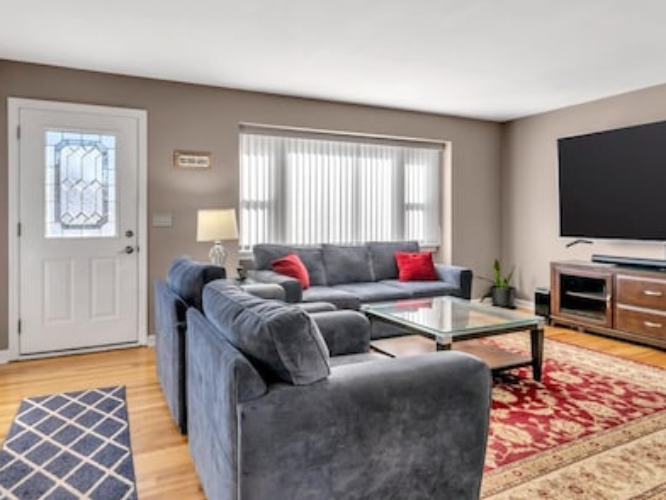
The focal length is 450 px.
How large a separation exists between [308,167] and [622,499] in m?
3.73

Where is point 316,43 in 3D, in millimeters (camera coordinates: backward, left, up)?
(-3221, 128, 1503)

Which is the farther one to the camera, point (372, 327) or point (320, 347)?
point (372, 327)

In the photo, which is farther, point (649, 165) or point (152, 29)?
point (649, 165)

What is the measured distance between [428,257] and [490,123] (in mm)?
2303

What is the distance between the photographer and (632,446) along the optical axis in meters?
2.47

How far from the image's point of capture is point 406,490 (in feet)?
5.26

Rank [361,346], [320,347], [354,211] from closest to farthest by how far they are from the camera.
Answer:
1. [320,347]
2. [361,346]
3. [354,211]

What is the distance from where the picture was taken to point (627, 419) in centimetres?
279

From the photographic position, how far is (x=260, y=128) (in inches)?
179

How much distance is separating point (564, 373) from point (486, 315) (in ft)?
2.41

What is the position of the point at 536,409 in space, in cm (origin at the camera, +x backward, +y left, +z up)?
(-286, -117, -92)

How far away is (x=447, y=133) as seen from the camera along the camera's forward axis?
571 cm

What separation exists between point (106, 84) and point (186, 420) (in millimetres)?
2918

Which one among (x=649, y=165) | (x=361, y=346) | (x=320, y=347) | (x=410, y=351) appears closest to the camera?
(x=320, y=347)

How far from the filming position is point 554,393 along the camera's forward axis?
310cm

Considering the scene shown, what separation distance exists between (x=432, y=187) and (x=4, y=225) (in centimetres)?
456

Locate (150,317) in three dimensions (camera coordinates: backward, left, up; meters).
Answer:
(-3.95, 1.64, -0.59)

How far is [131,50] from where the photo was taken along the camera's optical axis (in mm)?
3199

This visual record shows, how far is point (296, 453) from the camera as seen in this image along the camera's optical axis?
1.38m

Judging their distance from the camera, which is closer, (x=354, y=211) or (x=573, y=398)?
(x=573, y=398)

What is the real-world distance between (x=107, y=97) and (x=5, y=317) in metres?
1.98

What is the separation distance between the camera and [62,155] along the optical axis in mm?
3530
